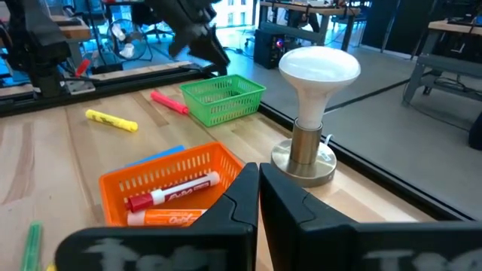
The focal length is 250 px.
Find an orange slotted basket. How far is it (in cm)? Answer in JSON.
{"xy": [169, 170], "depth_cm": 31.2}
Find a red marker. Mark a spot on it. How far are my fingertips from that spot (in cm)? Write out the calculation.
Where the fingertips would meet: at (263, 175), depth ≈ 10.9 cm
Red marker: at (139, 202), depth ≈ 27.6 cm
Ahead = object depth − fingertip depth = 27.6 − 10.9 = 16.7 cm
Right of the fingertips ≈ -12.4 cm
Down from the fingertips ≈ 6.0 cm
Distance = √(ahead² + right² + down²) = √(16.7² + (-12.4)² + 6.0²) = 21.6 cm
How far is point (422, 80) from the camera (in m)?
2.577
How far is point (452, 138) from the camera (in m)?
2.099
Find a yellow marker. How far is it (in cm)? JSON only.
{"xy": [94, 115], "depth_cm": 47.9}
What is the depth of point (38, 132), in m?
0.443
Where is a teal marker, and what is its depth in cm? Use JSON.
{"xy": [32, 256], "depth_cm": 24.6}
